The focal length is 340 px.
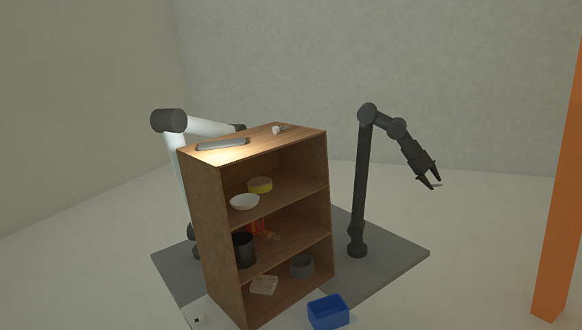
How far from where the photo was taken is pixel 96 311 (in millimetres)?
2291

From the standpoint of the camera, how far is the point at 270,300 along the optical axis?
120.0 centimetres

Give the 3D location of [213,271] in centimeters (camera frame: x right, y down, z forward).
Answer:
(-26.3, 35.8, 114.5)

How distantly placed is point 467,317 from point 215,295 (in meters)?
1.540

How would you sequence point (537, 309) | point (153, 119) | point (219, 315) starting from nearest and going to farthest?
point (219, 315), point (153, 119), point (537, 309)

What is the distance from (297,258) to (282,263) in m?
0.077

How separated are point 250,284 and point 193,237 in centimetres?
35.1

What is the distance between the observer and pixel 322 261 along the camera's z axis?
4.356 ft

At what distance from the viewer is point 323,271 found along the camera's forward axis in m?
1.324

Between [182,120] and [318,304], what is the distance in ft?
2.670

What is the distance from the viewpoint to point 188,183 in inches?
42.49

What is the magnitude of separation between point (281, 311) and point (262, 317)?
6.8cm

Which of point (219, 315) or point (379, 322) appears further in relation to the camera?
point (379, 322)

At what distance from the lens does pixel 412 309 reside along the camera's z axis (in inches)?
80.63

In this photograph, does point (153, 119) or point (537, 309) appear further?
point (537, 309)

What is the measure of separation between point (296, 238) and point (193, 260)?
1.792ft

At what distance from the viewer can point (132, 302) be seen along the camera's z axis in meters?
2.346

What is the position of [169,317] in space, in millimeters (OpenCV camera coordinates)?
(-780, 978, 2173)

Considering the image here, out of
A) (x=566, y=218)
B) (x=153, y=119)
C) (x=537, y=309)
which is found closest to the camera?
(x=153, y=119)

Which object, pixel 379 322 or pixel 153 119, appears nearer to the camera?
pixel 153 119

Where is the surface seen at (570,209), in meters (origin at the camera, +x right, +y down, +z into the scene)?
(1.342, 0.212, 1.628)

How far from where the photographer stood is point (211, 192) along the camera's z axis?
3.124ft

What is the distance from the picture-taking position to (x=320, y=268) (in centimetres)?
134.1
